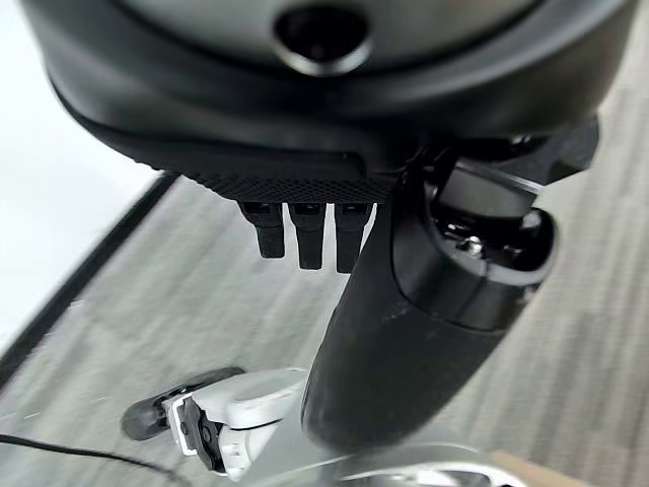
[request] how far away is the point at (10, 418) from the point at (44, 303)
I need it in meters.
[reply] 0.189 m or so.
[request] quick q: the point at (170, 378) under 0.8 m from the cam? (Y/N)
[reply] Y
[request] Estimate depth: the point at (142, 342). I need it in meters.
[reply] Approximately 0.543 m.
